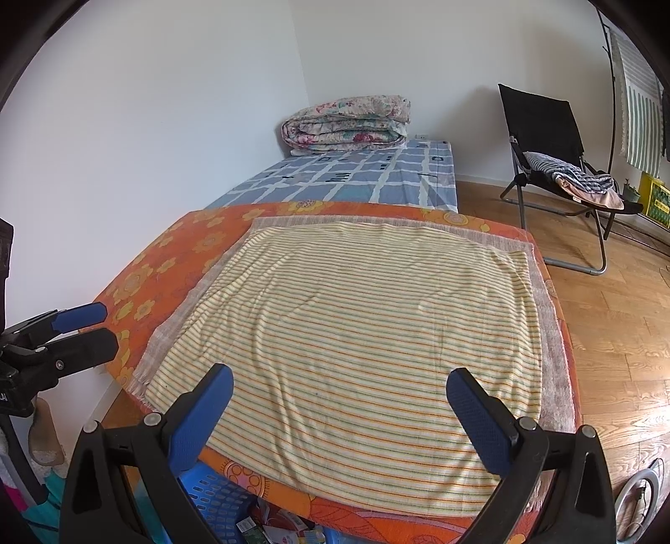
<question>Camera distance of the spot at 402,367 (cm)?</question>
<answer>Around 29.1 cm</answer>
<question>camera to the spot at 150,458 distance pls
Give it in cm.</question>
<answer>Around 4.5 cm</answer>
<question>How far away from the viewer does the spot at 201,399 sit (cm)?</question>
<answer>Around 7.5 cm</answer>
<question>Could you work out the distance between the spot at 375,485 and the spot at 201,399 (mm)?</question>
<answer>Around 214 mm</answer>
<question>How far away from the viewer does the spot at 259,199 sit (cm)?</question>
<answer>Around 88.8 cm</answer>
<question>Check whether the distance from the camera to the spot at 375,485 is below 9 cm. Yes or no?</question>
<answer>No</answer>
